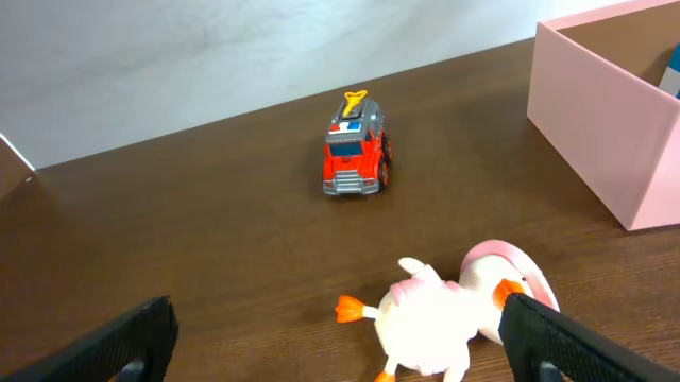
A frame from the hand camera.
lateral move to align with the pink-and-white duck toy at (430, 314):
0.051 m right
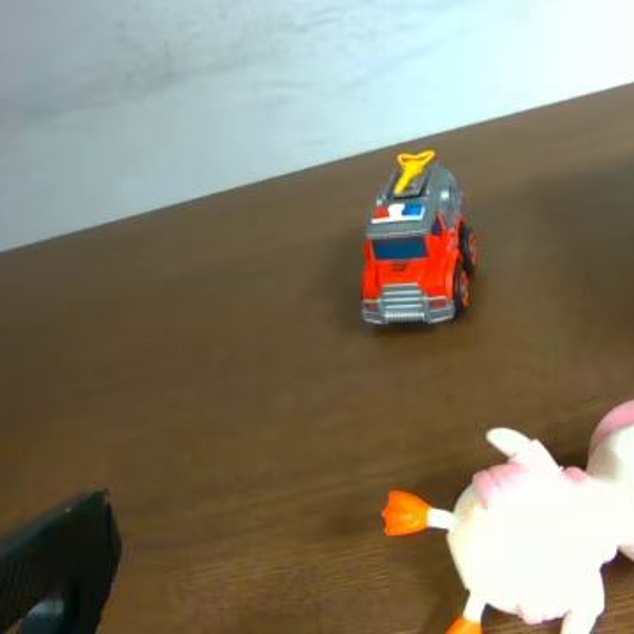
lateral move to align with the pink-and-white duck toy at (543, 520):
0.052 m right
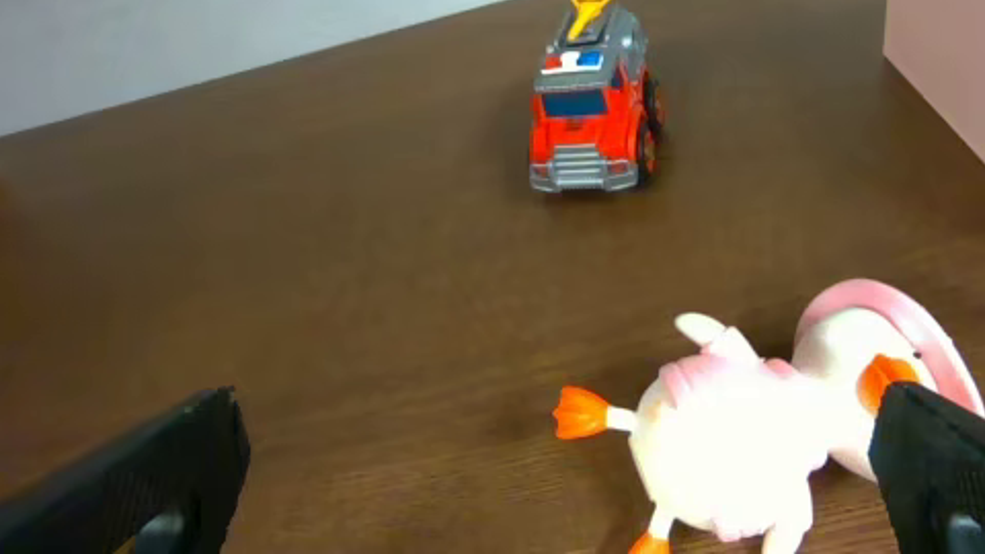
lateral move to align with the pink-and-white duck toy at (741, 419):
0.052 m right
